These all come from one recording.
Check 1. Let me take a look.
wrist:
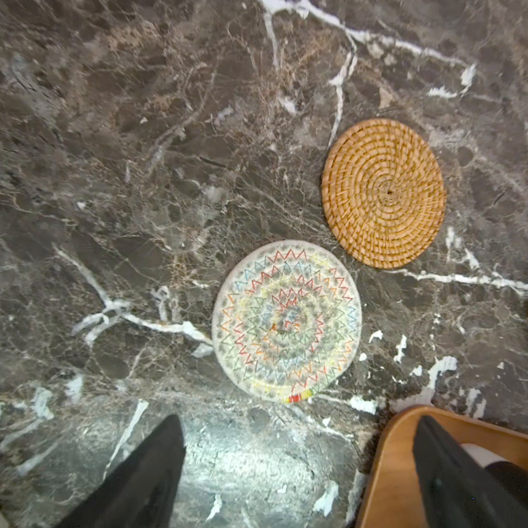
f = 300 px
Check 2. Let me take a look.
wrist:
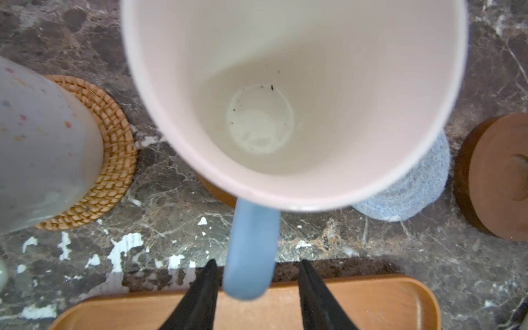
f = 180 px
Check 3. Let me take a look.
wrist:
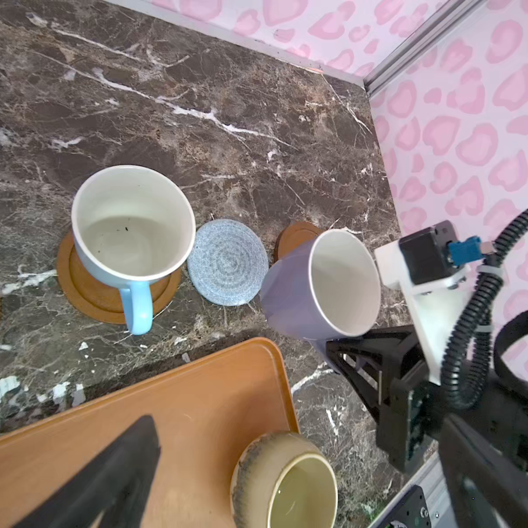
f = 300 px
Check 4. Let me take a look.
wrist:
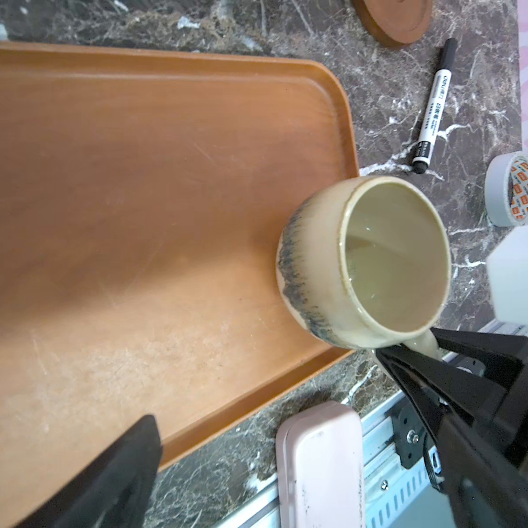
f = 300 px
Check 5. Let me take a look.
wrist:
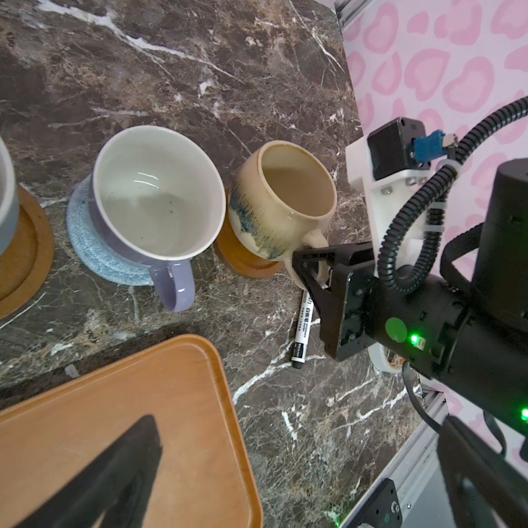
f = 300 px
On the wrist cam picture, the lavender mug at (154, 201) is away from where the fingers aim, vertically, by 0.5 inches up.
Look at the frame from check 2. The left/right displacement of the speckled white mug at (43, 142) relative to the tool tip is 4.0 inches to the left.
